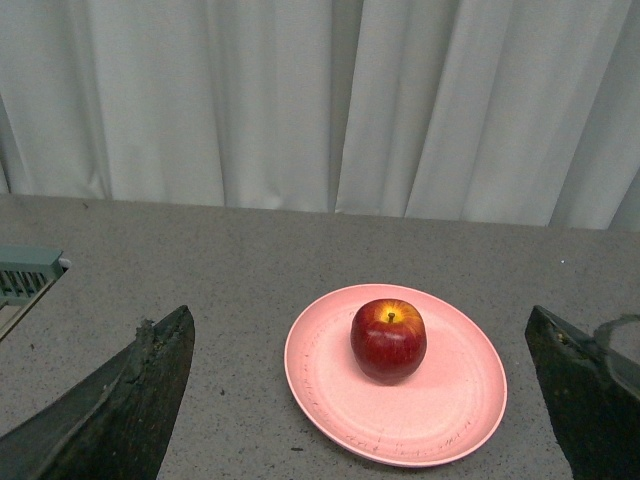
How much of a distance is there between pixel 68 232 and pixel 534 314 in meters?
0.699

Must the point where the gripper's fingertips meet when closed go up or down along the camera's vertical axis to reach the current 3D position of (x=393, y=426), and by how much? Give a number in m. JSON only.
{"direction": "down", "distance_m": 0.152}

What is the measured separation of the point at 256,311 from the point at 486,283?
1.089 feet

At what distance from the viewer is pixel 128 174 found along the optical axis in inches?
27.56

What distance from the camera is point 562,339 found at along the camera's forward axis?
8.5 centimetres

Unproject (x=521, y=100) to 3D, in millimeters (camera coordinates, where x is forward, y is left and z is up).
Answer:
(606, -309, 223)

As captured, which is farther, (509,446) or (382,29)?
(382,29)

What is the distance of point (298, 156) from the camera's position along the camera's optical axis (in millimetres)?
667

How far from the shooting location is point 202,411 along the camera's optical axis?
38.2 cm

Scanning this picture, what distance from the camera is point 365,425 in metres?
0.374

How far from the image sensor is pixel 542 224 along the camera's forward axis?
735 mm

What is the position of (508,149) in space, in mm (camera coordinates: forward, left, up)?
(649, -309, 158)

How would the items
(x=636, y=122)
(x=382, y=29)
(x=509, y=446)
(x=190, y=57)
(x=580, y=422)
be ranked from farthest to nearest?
(x=636, y=122) → (x=190, y=57) → (x=382, y=29) → (x=509, y=446) → (x=580, y=422)

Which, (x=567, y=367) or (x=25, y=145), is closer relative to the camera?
(x=567, y=367)

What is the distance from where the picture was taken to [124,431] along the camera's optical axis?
0.070m

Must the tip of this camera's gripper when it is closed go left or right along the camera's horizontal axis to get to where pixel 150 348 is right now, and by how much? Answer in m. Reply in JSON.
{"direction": "left", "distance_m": 0.044}

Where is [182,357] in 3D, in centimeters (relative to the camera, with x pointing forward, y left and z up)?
(9.0, 3.1, -2.5)

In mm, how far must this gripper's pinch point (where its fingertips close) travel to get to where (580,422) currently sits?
51

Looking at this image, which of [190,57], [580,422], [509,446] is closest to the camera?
[580,422]

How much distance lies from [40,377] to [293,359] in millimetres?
261

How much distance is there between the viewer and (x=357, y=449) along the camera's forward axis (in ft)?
1.097

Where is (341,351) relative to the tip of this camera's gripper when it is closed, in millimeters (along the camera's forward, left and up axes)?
(342, -14, -99)

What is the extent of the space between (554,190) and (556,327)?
71.5cm

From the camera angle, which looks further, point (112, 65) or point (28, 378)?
point (112, 65)

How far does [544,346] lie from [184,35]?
2.060 feet

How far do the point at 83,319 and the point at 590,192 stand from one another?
0.822 metres

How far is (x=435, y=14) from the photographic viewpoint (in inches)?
21.82
